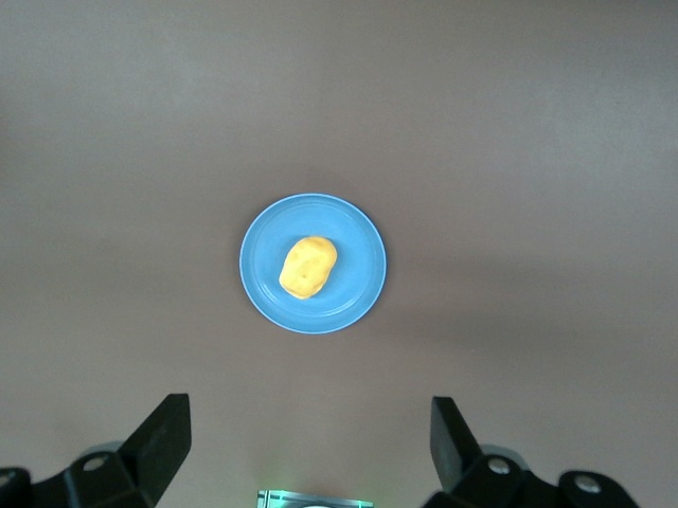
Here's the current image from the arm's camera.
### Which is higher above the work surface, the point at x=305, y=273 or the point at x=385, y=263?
the point at x=305, y=273

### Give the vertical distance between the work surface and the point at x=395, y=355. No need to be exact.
0mm

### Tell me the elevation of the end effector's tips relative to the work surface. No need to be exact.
416mm

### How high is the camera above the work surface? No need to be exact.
560mm

